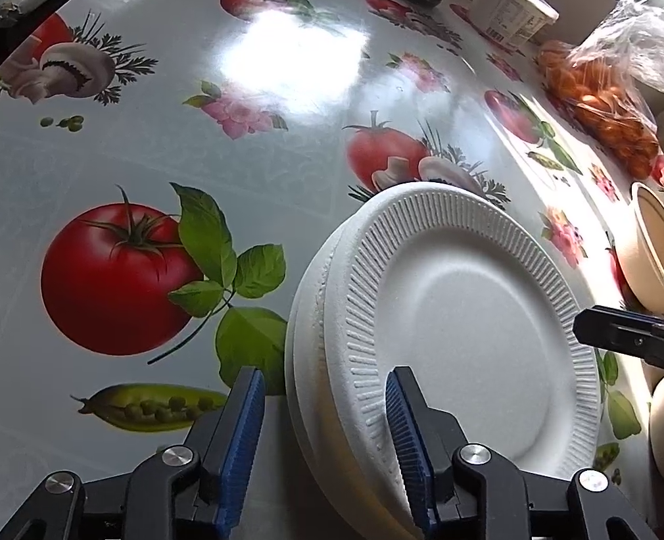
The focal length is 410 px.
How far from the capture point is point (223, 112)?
20.7 cm

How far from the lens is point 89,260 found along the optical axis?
145mm

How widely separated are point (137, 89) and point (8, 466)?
19.8cm

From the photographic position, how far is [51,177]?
152mm

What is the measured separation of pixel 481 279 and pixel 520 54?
47.8cm

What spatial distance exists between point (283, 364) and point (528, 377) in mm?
117

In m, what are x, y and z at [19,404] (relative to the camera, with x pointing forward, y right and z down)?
(0.109, -0.114, 0.049)

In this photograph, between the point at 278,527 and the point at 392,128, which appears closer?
the point at 278,527

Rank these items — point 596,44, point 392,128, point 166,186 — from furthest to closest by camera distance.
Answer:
point 596,44, point 392,128, point 166,186

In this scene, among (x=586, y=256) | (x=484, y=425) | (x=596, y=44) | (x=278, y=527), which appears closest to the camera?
(x=278, y=527)

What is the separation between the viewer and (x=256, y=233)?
0.18 metres

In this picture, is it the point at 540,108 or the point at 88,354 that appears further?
the point at 540,108

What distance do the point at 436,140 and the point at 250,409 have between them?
0.754 ft

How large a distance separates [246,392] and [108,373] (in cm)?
6.4

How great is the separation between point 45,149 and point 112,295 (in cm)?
9.0

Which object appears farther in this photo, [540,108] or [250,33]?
[540,108]

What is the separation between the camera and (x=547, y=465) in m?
0.15

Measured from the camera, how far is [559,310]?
195 millimetres

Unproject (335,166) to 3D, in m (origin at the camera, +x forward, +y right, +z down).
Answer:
(0.217, 0.002, -0.056)

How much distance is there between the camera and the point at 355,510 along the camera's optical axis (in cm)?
11.4

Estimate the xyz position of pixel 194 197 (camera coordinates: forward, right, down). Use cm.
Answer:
(17.6, -6.3, -3.3)

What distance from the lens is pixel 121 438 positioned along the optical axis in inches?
4.73

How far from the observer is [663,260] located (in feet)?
1.01
